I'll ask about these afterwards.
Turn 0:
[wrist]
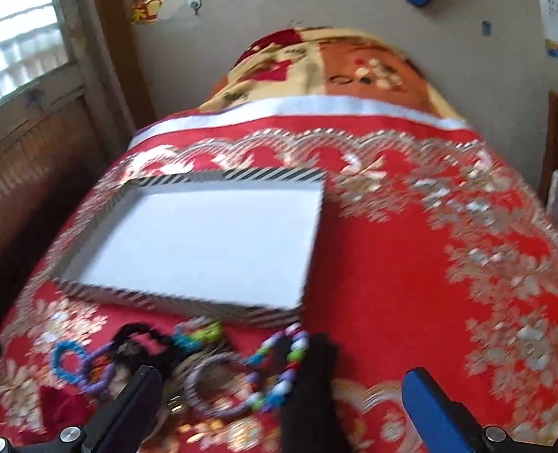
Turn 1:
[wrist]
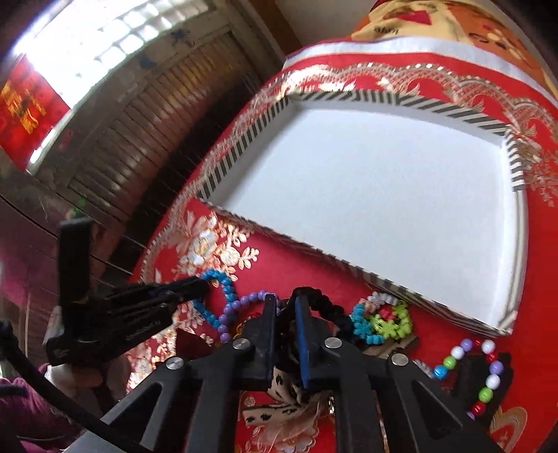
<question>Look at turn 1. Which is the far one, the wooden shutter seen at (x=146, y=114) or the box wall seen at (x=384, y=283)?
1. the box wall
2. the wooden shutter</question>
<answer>2</answer>
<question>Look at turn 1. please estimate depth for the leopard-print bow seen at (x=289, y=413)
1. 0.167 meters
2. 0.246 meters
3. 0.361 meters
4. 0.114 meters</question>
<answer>4</answer>
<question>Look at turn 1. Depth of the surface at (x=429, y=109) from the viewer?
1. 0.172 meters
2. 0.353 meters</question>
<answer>1</answer>
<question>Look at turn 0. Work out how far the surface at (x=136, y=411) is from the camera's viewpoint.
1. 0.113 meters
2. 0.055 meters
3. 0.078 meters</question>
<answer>3</answer>
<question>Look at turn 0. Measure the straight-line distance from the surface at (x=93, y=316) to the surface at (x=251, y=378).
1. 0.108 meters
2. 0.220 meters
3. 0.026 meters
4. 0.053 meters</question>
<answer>2</answer>
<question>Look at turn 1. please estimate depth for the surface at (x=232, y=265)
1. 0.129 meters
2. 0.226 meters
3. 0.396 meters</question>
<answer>2</answer>
